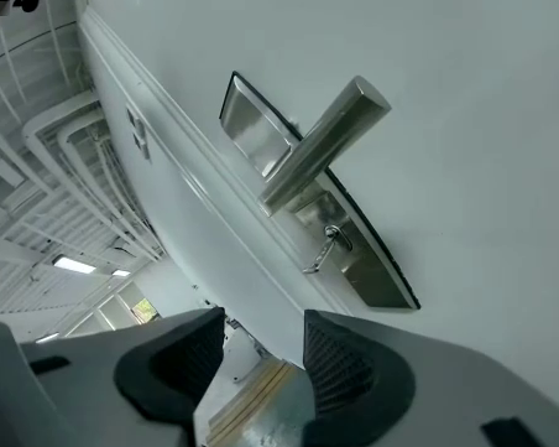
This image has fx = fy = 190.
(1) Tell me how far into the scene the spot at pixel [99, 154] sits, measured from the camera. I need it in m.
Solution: 1.002
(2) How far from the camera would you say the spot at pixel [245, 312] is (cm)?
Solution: 111.1
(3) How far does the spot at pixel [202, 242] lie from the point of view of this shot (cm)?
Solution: 69.5
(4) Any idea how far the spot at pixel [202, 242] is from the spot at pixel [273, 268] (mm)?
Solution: 468
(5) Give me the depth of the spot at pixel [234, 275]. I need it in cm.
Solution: 66.1
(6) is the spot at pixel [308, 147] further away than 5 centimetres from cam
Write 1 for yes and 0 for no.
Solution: 1
